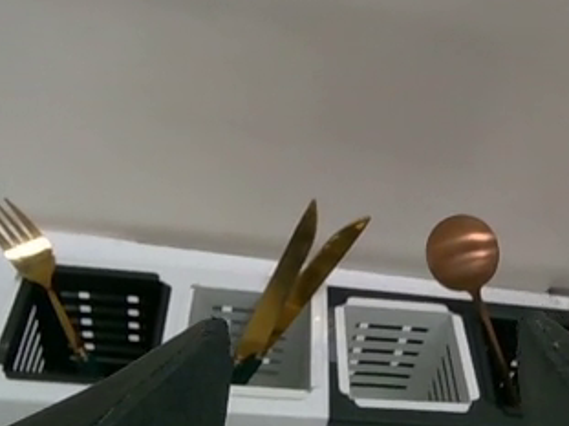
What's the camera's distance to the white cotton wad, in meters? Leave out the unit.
not in the image

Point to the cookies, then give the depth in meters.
can't see any cookies

